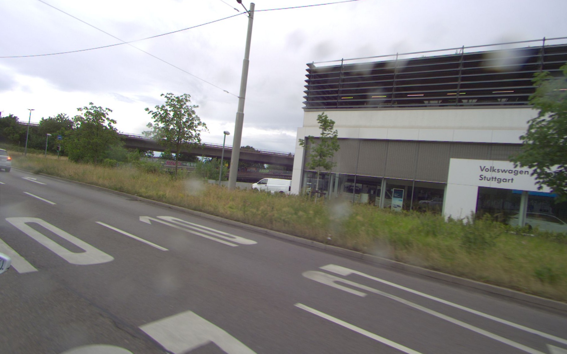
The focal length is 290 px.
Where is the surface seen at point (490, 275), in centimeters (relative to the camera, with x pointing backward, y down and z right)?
(-601, 180, 424)

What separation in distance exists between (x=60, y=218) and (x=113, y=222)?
1.16 meters

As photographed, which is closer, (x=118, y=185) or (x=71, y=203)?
(x=71, y=203)

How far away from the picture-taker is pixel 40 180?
1703cm

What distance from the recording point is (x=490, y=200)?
1345 inches

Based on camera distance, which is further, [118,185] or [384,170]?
[384,170]

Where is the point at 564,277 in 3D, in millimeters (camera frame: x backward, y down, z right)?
(-5972, 1825, 5741)

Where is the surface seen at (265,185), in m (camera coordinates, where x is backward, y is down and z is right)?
(-30.21, 0.05, -1.98)

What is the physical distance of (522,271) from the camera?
20.9 ft

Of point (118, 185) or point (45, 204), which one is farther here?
point (118, 185)

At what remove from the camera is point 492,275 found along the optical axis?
6154 millimetres

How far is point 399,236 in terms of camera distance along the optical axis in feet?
27.8

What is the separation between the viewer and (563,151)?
1072 cm

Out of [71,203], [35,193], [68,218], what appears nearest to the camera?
[68,218]

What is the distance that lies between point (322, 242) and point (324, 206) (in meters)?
5.42

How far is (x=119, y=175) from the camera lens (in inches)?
779

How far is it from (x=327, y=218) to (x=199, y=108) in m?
14.3

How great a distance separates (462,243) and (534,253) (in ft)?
5.06

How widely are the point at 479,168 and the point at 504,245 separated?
47.2 feet

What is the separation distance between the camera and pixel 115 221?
7.82 meters

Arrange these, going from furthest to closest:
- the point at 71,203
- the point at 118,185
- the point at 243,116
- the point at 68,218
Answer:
the point at 243,116
the point at 118,185
the point at 71,203
the point at 68,218

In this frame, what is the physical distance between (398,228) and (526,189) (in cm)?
1630

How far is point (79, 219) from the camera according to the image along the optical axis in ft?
24.0
